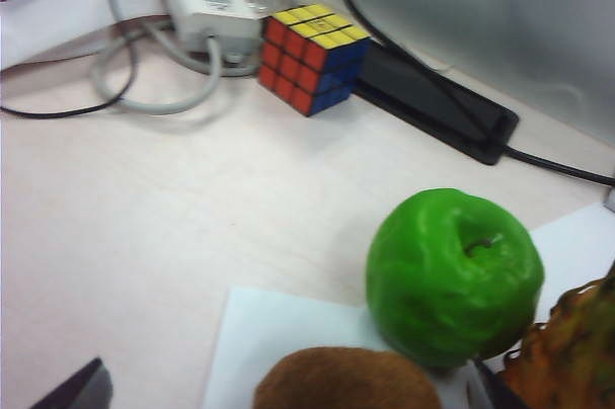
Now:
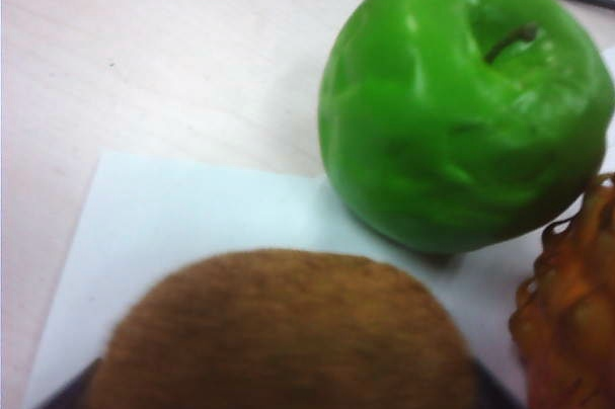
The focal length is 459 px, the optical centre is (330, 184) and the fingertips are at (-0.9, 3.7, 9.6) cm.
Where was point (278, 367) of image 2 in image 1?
out of view
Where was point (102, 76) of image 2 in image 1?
[227, 232]
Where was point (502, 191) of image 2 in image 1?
[472, 332]
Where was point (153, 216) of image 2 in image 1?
[262, 331]
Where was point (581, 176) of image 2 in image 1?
[517, 327]
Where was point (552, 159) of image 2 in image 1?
[500, 316]
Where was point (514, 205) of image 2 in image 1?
[480, 340]
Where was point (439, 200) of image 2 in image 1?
[436, 334]
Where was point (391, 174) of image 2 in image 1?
[409, 316]
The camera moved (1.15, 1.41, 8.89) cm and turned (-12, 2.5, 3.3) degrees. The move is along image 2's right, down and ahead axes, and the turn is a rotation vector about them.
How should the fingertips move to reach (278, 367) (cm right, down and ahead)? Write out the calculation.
Same point in image 1: out of view, so can't triangulate
Depth by eye ≈ 7.6 cm
Right of the camera = (x − centre x) × depth ÷ focal length = (278 − 330) × 7.6 ÷ 459 = -0.9 cm
Down from the camera = (y − centre y) × depth ÷ focal length = (367 − 184) × 7.6 ÷ 459 = 3.0 cm
From the fingertips = (right, down, depth) − fingertips = (-0.9, 3.0, 7.6) − (-0.9, 3.7, 9.6) = (0.0, -0.7, -2.0) cm
If I closed now, would that point be between the fingertips? maybe
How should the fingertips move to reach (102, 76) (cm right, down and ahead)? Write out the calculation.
Same point in image 1: (227, 232)
Lens distortion: small
Without the rotation = (227, 232) rotated by (12, -2.5, -3.3) degrees = (206, 142)
Parallax in x = 206 − 102 = 104 px
Pixels from centre = 206 − 330 = -124 px
Depth = (focal length × move right − pixels from centre × move ahead) ÷ parallax = (459 × 1.15 − (-124) × 8.89) ÷ 104 = (527.85 − (-1102.36)) ÷ 104 = 1630.21 ÷ 104 = 15.7 cm
Right of the camera = (x − centre x) × depth ÷ focal length = (102 − 330) × 15.7 ÷ 459 = -7.8 cm
Down from the camera = (y − centre y) × depth ÷ focal length = (76 − 184) × 15.7 ÷ 459 = -3.7 cm
From the fingertips = (right, down, depth) − fingertips = (-7.8, -3.7, 15.7) − (-0.9, 3.7, 9.6) = (-6.9, -7.4, 6.1) cm
If I closed now, would that point be between the fingertips? no
